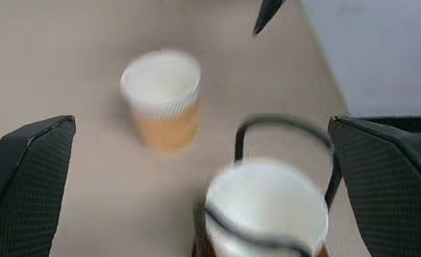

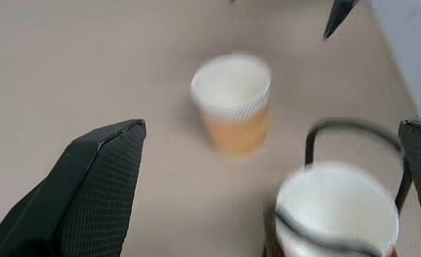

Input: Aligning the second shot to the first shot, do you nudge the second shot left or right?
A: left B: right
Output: A
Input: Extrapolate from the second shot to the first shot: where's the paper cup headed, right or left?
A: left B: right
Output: A
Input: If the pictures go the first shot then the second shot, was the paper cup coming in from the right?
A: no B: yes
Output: A
